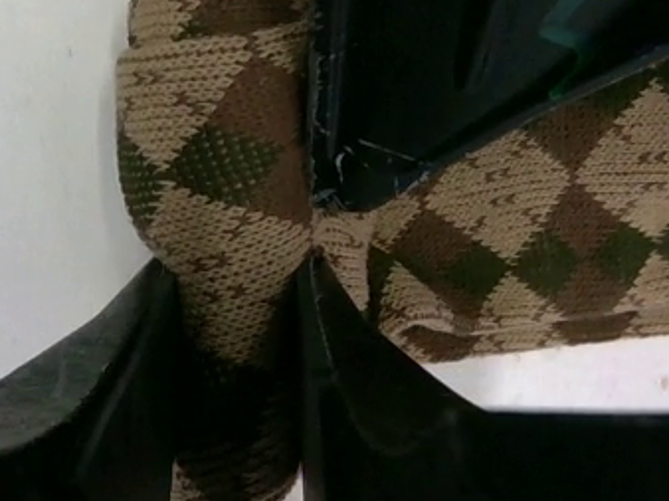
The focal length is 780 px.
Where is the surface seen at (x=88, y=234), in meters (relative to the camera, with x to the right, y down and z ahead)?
(-0.052, -0.003, 0.160)

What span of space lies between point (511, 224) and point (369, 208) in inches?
1.84

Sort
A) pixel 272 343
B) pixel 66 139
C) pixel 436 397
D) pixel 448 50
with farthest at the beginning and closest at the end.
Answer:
pixel 66 139 > pixel 272 343 > pixel 448 50 > pixel 436 397

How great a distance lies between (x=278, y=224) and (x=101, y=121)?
0.05 metres

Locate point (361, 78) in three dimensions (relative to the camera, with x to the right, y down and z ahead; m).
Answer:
(0.004, -0.025, 0.110)

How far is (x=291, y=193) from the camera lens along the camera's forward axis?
0.12 m

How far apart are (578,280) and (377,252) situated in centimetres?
4.4

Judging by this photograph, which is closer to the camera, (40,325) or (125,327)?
(125,327)

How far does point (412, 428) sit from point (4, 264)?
116 mm

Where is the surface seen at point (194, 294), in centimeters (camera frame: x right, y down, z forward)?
(-2.3, 0.7, 12.6)

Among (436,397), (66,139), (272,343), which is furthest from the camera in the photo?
(66,139)

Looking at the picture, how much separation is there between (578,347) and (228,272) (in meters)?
0.10

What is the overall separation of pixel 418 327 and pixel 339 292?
0.05 m

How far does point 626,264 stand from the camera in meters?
0.17

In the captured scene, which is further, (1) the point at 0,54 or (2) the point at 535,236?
(2) the point at 535,236

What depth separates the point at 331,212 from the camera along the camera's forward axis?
132mm

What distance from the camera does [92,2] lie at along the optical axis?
0.14 m

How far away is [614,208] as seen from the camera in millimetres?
166

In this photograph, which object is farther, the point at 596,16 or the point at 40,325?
the point at 40,325

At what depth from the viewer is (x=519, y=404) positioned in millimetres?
196

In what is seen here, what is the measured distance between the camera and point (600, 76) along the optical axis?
0.348ft

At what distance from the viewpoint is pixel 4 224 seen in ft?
0.51

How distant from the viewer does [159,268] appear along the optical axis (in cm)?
13.0
